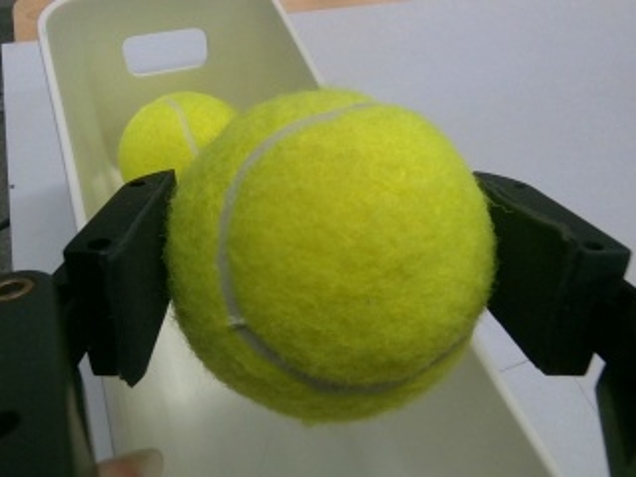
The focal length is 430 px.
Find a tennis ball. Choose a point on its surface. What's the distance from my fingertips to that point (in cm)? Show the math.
Where the fingertips would meet: pixel (313, 220), depth ≈ 10.8 cm
Tennis ball: pixel (330, 245), depth ≈ 5.8 cm
Forward = object depth − fingertip depth = 5.8 − 10.8 = -5.0 cm
Right of the fingertips ≈ 0.0 cm
Down from the fingertips ≈ 0.6 cm
Distance = √(forward² + right² + down²) = √((-5.0)² + 0.0² + 0.6²) = 5.0 cm
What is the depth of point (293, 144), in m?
0.06
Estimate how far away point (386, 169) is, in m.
0.06
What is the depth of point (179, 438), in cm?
18.6
